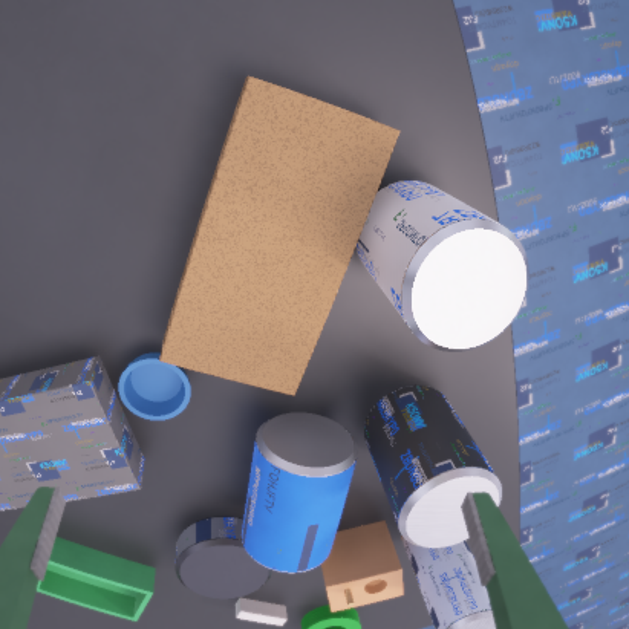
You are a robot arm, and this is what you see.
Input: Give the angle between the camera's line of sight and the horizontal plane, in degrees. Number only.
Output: 64
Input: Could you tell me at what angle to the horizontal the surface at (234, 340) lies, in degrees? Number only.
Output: 0
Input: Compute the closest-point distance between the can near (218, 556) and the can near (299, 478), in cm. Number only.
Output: 0.6
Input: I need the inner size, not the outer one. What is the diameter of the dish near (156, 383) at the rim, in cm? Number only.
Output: 4.4
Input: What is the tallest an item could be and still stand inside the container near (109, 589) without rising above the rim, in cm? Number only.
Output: 2.6
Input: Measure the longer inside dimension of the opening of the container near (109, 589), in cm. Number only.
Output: 9.5
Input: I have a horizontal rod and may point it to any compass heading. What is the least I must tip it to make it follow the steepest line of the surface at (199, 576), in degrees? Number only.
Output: 0
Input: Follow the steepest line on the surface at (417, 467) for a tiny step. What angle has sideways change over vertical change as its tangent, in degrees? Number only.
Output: 0
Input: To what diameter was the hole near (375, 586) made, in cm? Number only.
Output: 2.0
